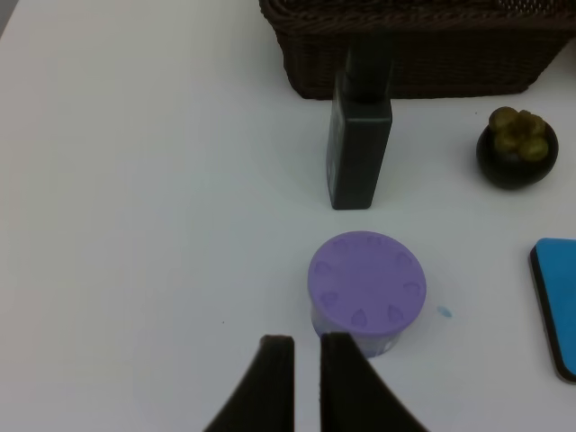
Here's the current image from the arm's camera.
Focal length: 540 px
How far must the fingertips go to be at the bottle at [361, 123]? approx 26.6cm
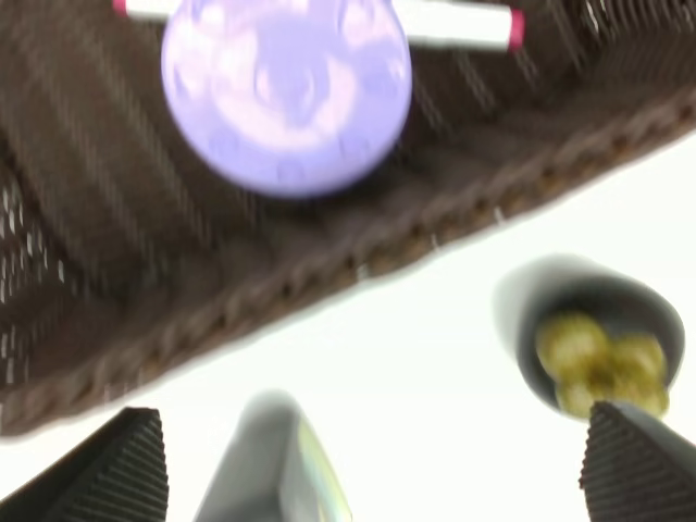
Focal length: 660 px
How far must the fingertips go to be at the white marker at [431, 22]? approx 17.8cm
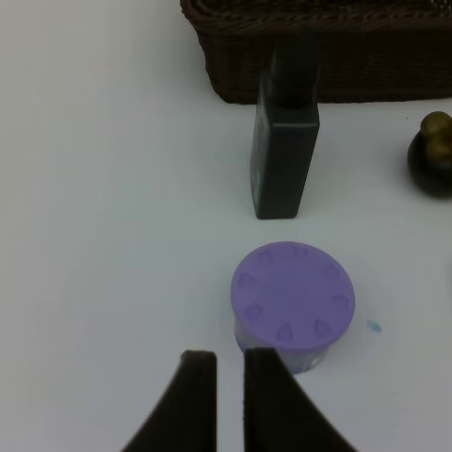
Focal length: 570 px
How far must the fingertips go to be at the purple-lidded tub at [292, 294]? approx 23.1cm
